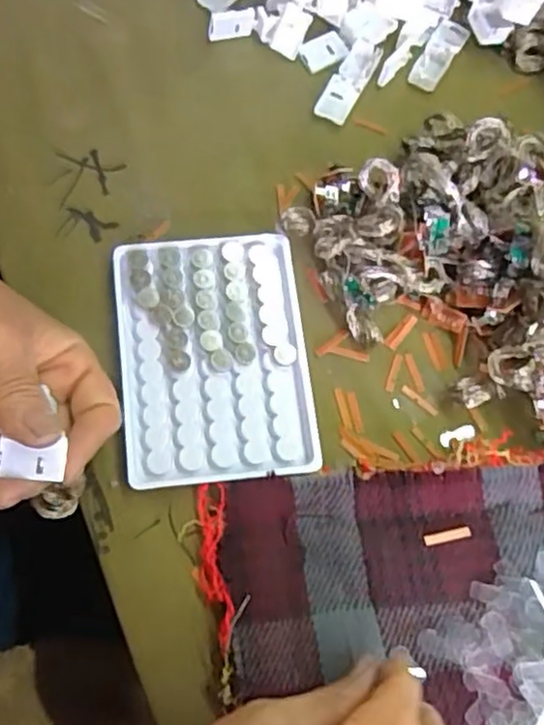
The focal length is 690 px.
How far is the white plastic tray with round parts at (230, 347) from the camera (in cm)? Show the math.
Edges: (204, 237), (226, 481)
Physical span ≈ 12.6 cm
Apparent span = √((226 − 204)² + (481 − 237)²) = 245 px
Depth = focal length × physical span / apparent span = 690 × 12.6 / 245 = 35.5 cm
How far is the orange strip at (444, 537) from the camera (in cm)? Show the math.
Edges: (423, 542), (471, 531)
Physical span ≈ 2.3 cm
Apparent span = √((471 − 423)² + (542 − 531)²) = 49 px
Depth = focal length × physical span / apparent span = 690 × 2.3 / 49 = 32.4 cm
